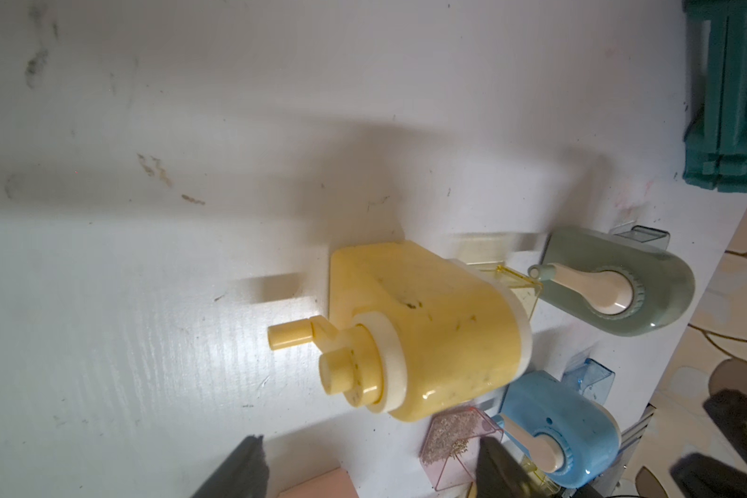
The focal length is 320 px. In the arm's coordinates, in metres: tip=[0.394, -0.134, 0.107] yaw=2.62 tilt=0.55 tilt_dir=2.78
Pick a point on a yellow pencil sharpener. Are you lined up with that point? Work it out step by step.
Yellow pencil sharpener: pixel (429, 331)
Going straight down, the gripper lands at: (284, 320)
Error right in the picture ≈ 0.031 m
Error up in the picture ≈ 0.025 m, ignoring height (the point only appears below the landing spot because of the viewpoint)
Picture right, in the arm's axes = (cos(yaw), sin(yaw)) = (cos(2.62), sin(2.62)) = (-0.867, 0.498)
Picture up, in the arm's axes = (-sin(yaw), cos(yaw)) = (-0.498, -0.867)
Move = error right × picture right + error up × picture up = 0.031 × (-0.867, 0.498) + 0.025 × (-0.498, -0.867) = (-0.039, -0.006) m
Target = tip + move = (0.394, -0.134) + (-0.039, -0.006) = (0.355, -0.140) m
Distance to move = √((-0.039)² + (-0.006)²) = 0.039 m
Lined up (within 0.02 m)? 0.039 ≥ 0.02, so no
